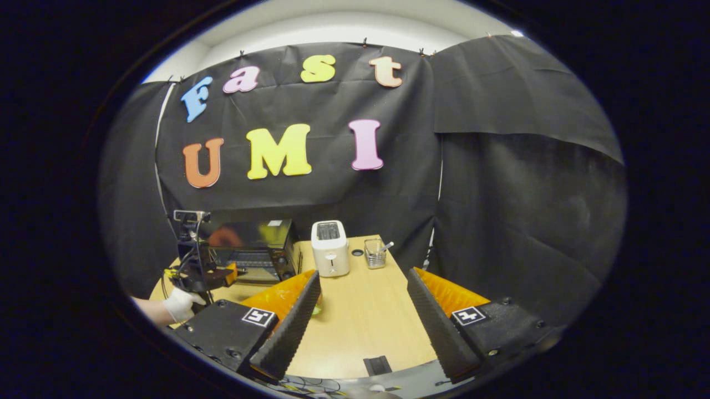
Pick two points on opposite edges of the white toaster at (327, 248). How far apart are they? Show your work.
True size ≈ 11.7 cm
Edges: (312, 249), (347, 247)
Size in the image = √((347 - 312)² + (249 - 247)²) = 35 px
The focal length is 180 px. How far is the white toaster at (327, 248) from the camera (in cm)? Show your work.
Distance from the camera = focal length × true size / size in the image = 180 × 11.7 / 35 = 60.2 cm
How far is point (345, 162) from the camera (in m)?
0.879
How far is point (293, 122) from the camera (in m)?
0.798
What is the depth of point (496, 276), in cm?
54.4
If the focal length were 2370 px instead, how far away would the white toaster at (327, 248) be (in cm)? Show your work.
Distance from the camera = focal length × true size / size in the image = 2370 × 11.7 / 35 = 792.3 cm
